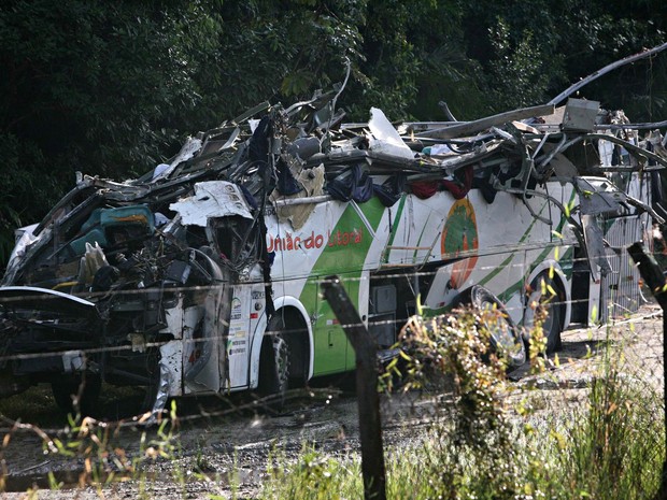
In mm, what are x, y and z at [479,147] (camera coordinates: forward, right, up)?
(29406, 1842, 1292)

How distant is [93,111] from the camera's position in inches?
1307

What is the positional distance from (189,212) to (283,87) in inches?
667

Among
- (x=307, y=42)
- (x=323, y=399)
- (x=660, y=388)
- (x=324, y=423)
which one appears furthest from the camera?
(x=307, y=42)

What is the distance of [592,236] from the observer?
29.5 meters

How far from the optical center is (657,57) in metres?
58.6

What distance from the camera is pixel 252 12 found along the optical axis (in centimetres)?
4066

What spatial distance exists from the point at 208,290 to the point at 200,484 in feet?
15.8

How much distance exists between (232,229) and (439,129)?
10249 millimetres

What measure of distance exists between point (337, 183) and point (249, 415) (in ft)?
8.83

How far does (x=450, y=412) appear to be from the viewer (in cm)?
1189

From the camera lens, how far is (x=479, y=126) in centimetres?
3175

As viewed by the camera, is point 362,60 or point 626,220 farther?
point 362,60

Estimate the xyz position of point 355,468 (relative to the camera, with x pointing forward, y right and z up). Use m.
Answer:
(15.23, 0.14, -1.43)

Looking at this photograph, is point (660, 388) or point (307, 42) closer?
point (660, 388)

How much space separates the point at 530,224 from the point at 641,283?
56.1 ft

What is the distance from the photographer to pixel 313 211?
2431 centimetres

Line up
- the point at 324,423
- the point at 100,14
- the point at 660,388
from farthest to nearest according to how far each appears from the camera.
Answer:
the point at 100,14, the point at 324,423, the point at 660,388

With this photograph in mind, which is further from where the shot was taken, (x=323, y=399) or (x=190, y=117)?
(x=190, y=117)

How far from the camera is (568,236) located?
32.7 meters

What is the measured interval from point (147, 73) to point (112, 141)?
5.46ft

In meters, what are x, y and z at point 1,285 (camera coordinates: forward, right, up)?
(24.11, -3.44, -0.37)

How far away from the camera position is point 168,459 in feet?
63.1
